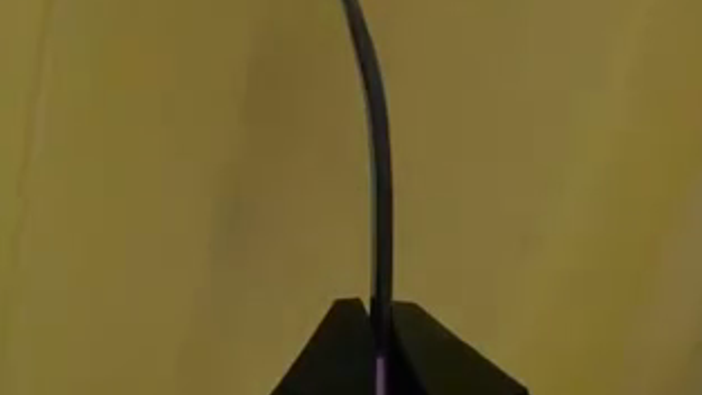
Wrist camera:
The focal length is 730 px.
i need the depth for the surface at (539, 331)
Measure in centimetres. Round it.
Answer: Approx. 22 centimetres.
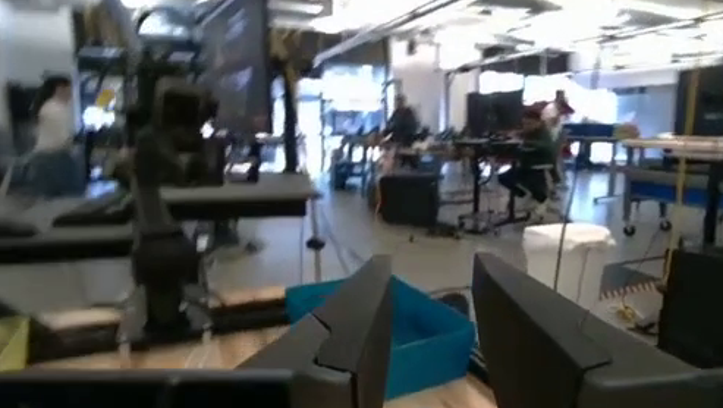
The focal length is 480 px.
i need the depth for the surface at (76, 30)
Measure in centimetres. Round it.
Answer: Approx. 499 centimetres.
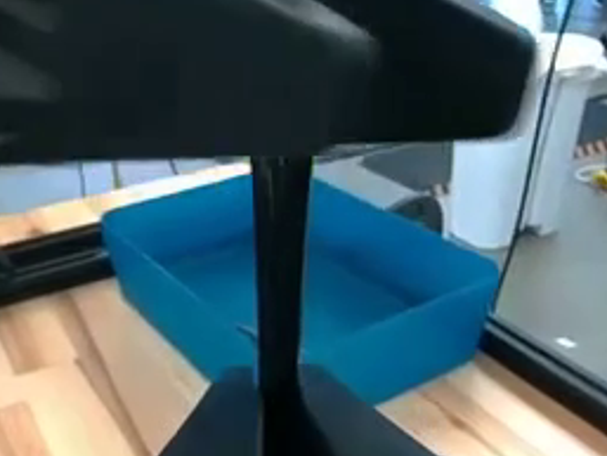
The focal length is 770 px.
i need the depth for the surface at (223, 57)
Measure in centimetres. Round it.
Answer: Approx. 8 centimetres.
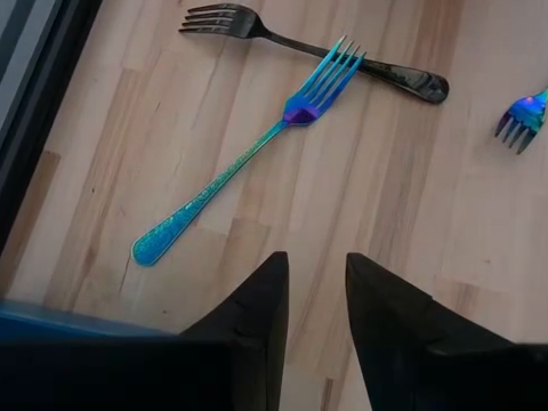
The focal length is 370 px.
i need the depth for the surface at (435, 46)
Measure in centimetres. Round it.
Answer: Approx. 26 centimetres.
